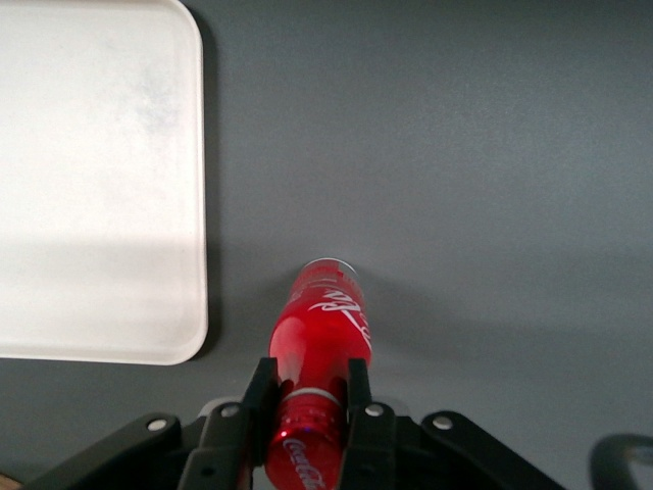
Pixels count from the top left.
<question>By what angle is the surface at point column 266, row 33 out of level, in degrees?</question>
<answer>0</answer>
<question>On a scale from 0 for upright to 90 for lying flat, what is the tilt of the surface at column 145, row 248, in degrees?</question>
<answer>89</answer>
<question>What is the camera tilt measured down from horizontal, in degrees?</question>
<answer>80</answer>
